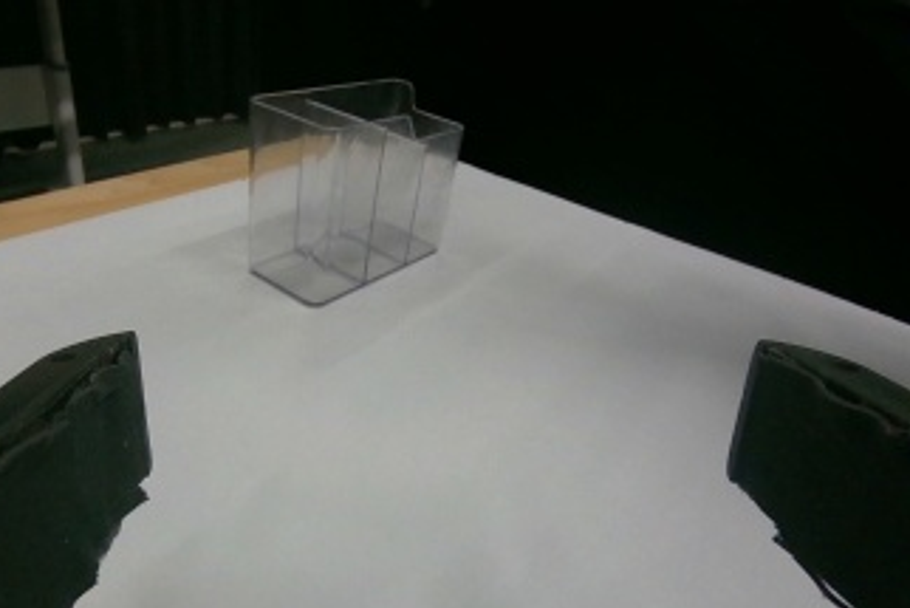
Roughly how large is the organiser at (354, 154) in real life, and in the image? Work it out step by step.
True size ≈ 12.7 cm
Edge pixels: (356, 83), (356, 289)
Size in pixels = 289 − 83 = 206 px
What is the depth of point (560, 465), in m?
0.271
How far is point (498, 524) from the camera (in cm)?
23.9
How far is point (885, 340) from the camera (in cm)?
40.8
